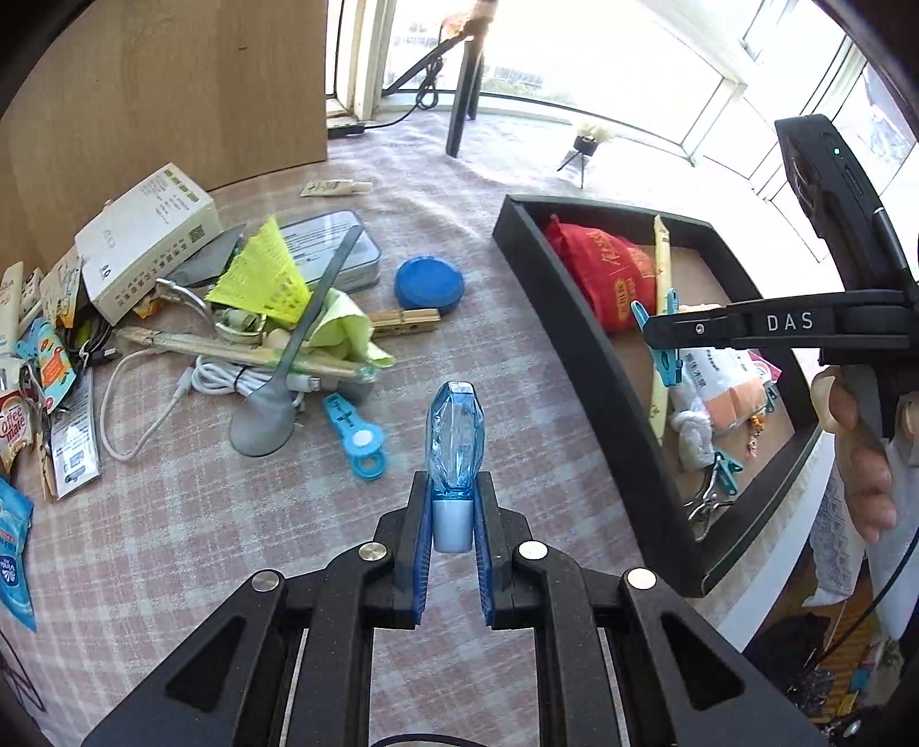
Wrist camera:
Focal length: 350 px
Prompt: A person stands opposite the camera, facing it. Is 'reach left from the small blue bottle at (454, 455)' the right advice for getting the yellow shuttlecock?
Response: No

Prompt: If this photo were rotated a full 360 degrees, would the small blue bottle at (454, 455) end up to the left or right of the yellow shuttlecock?
Response: Right

Prompt: If fog creeps into the image from the top edge, which of the yellow shuttlecock or the small blue bottle at (454, 455) is swallowed first?
Response: The yellow shuttlecock

Prompt: A rope from the camera is just long enough to reach the small blue bottle at (454, 455). Would it reach the blue clip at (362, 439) too?
Response: No

Prompt: Scanning the photo from top to bottom, do you reach the blue clip after the yellow shuttlecock?
Response: Yes

Prompt: If you had to point to where the black box at (687, 563) is, would you point right or left of centre?
Response: Right

